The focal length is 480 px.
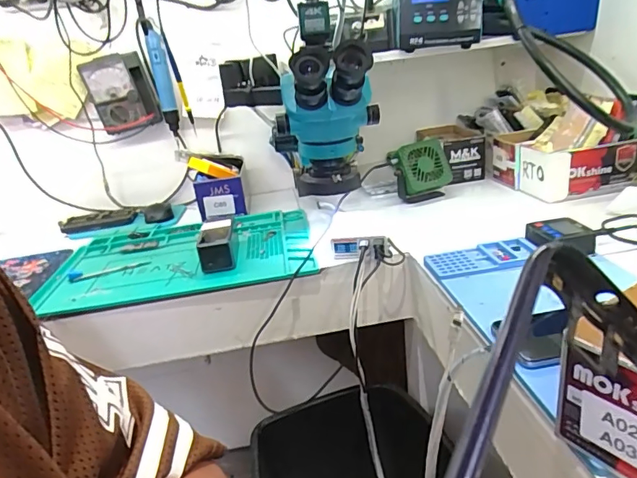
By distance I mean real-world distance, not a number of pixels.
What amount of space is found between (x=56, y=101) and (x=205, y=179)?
1.039ft

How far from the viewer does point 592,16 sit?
0.980 meters

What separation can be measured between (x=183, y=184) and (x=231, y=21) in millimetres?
367

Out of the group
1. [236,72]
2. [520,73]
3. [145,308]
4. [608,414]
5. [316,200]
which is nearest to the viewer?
[608,414]

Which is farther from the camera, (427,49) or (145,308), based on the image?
(427,49)

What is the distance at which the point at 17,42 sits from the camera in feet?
2.821

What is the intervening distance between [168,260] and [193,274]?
0.099 meters

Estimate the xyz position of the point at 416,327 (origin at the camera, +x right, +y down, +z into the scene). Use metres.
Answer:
(0.160, 0.144, 0.778)

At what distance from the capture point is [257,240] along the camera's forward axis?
852 millimetres

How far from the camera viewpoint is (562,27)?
3.203ft

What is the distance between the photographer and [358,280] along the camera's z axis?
69.2 cm

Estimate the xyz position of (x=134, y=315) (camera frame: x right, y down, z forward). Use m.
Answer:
(-0.272, 0.113, 0.708)

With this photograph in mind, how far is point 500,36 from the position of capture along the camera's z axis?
3.022 ft

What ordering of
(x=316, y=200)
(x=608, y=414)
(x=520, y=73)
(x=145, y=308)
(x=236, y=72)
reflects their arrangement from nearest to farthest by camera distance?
(x=608, y=414)
(x=145, y=308)
(x=236, y=72)
(x=316, y=200)
(x=520, y=73)

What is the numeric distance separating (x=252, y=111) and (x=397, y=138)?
1.284 feet

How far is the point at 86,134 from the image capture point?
36.95 inches

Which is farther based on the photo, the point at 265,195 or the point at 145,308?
the point at 265,195

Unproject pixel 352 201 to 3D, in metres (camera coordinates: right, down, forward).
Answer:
(0.074, -0.082, 1.043)

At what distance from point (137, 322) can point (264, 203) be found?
18.89 inches

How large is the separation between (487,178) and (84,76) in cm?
84.1

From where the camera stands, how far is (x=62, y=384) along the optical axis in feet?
0.757

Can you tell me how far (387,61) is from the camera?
0.943 metres

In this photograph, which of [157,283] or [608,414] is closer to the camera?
[608,414]
